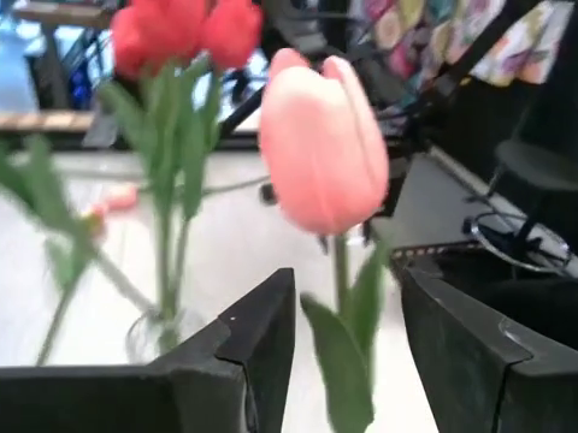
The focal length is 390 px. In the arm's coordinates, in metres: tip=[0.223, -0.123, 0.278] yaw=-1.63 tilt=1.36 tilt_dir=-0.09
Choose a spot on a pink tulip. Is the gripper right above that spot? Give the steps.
Pink tulip: pixel (346, 188)
Where the gripper would land: (334, 337)
Gap right in the picture ≈ -0.006 m (as if seen from straight overhead; perspective puts the point's pixel right of the landing spot)
Gap up in the picture ≈ 0.012 m
Picture right, in the arm's axes = (cos(yaw), sin(yaw)) = (cos(-1.63), sin(-1.63)) = (-0.059, -0.998)
Picture up, in the arm's axes = (-sin(yaw), cos(yaw)) = (0.998, -0.059)
Move = gap right × picture right + gap up × picture up = -0.006 × (-0.059, -0.998) + 0.012 × (0.998, -0.059) = (0.012, 0.005) m
Target = tip + move = (0.223, -0.123) + (0.012, 0.005) = (0.235, -0.118) m
Length of the move = √(0.012² + 0.005²) = 0.013 m
Lined up (within 0.02 m)? 0.013 < 0.02, so yes
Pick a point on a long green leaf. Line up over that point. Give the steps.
Long green leaf: pixel (342, 366)
Where the gripper would land: (334, 337)
Gap right in the picture ≈ 0.005 m
Gap up in the picture ≈ -0.002 m
Picture right, in the arm's axes = (cos(yaw), sin(yaw)) = (cos(-1.63), sin(-1.63)) = (-0.059, -0.998)
Picture up, in the arm's axes = (-sin(yaw), cos(yaw)) = (0.998, -0.059)
Move = gap right × picture right + gap up × picture up = 0.005 × (-0.059, -0.998) + (-0.002) × (0.998, -0.059) = (-0.002, -0.005) m
Target = tip + move = (0.223, -0.123) + (-0.002, -0.005) = (0.221, -0.128) m
Length of the move = √((-0.002)² + (-0.005)²) = 0.005 m
Lined up already (within 0.02 m)? 0.005 < 0.02, so yes
